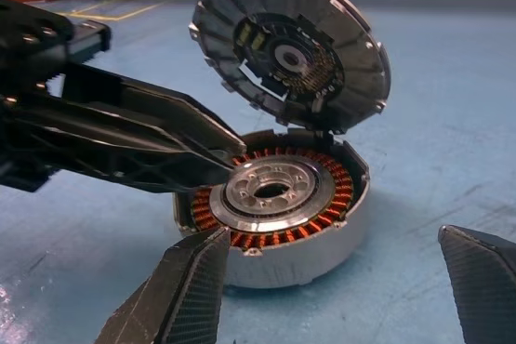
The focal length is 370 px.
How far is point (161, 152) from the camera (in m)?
0.128
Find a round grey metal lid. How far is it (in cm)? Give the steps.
Position in the image: (285, 40)
Endpoints: (192, 19), (390, 76)
Span in the image = √((390 − 192)² + (76 − 19)²) = 206 px
True span ≈ 8.9 cm
Depth = focal length × true span / span in the image = 370 × 8.9 / 206 = 16.0 cm
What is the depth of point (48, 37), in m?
0.130
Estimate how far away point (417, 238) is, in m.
0.185
